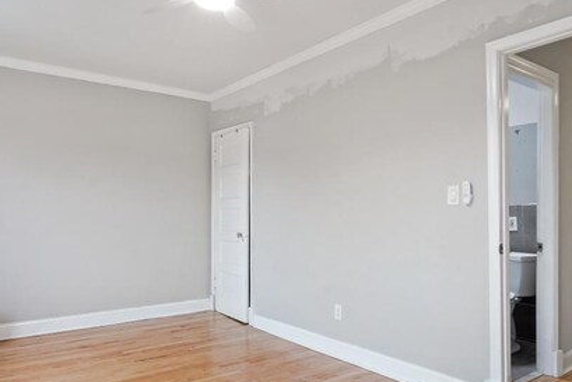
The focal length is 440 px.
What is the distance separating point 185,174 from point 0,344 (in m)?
2.53

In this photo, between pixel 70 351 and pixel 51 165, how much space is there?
1.81 meters

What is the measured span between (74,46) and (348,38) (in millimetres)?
2294

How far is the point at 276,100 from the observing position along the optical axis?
4385mm

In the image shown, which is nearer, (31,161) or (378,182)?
(378,182)

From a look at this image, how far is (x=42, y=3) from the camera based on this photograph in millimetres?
2991

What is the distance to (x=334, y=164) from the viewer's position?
12.2 feet

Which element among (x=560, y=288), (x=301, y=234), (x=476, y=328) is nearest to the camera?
(x=476, y=328)

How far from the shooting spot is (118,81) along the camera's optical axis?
465 centimetres

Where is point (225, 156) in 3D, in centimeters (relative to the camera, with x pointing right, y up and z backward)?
(-70, 39, -508)

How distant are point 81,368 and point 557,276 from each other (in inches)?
141

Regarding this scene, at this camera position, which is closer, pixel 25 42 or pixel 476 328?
pixel 476 328

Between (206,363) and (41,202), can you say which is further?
(41,202)

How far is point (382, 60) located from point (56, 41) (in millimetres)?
2624

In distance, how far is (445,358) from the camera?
284 centimetres

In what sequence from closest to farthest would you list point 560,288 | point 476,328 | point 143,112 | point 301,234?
1. point 476,328
2. point 560,288
3. point 301,234
4. point 143,112

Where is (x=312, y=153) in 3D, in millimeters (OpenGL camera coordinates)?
(223, 321, -3937)

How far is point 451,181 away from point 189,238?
3.18m

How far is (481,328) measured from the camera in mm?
2674

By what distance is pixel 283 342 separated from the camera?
13.0 feet

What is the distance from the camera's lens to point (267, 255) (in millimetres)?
4390

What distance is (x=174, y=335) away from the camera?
4.12 m

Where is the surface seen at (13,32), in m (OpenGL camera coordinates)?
(-2.16, 1.24, -3.46)
